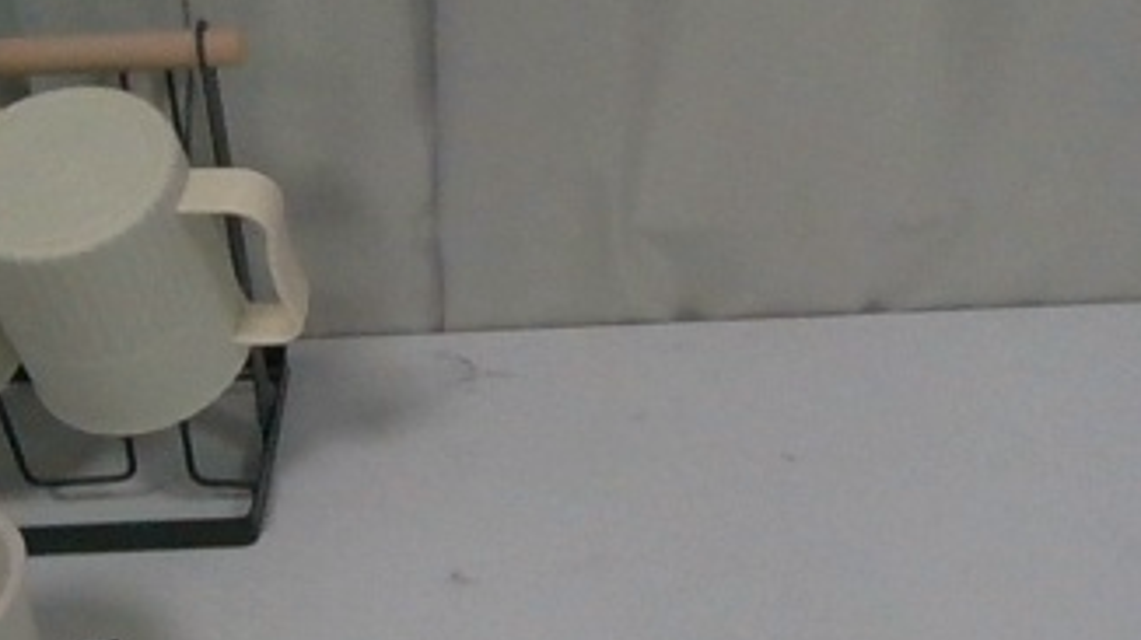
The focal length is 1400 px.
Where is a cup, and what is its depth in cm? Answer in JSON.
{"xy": [82, 215], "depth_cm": 42.8}
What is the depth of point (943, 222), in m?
0.633
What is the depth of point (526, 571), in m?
0.516
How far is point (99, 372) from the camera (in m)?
0.467
